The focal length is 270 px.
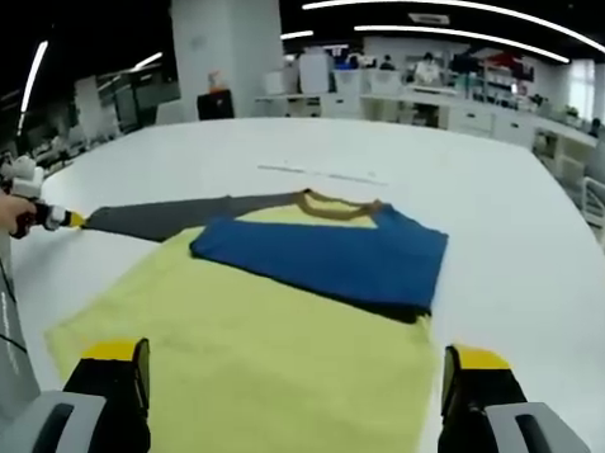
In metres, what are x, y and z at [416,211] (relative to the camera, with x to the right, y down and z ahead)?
(0.174, -0.022, 0.383)

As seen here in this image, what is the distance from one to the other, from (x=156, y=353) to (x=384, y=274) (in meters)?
0.234

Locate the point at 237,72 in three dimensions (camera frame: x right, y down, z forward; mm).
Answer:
(-702, -1705, 2572)

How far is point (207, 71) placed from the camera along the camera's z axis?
260.7 cm

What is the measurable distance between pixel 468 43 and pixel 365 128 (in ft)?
21.061

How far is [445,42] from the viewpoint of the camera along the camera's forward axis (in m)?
4.612

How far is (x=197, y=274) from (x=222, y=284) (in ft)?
0.129

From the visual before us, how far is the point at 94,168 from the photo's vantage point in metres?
0.866

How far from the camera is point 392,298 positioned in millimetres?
232

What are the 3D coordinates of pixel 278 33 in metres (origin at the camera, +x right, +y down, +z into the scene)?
(-0.294, -2.596, 2.935)

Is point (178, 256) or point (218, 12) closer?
point (178, 256)

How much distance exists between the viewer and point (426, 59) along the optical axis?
4.767m

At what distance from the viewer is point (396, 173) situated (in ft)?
1.689

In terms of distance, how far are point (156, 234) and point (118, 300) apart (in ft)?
0.469

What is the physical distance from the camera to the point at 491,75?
4.078 metres

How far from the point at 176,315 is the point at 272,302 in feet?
0.320

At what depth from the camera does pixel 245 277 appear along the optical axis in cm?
28.3

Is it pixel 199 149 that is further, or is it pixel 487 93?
pixel 487 93

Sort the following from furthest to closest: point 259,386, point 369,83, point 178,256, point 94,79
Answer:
point 94,79, point 369,83, point 178,256, point 259,386

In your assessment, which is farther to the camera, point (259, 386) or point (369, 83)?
point (369, 83)

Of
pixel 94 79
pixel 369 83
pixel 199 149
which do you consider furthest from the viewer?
pixel 94 79

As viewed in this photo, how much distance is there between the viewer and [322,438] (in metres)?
0.138

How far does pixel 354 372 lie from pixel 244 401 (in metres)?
0.086
